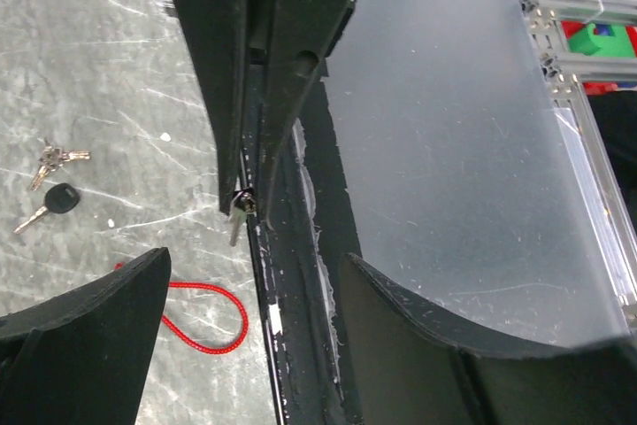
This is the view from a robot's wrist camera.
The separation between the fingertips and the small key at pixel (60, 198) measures 287 millimeters.
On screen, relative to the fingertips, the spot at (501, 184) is higher.
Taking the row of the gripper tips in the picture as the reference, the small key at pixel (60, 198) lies above it.
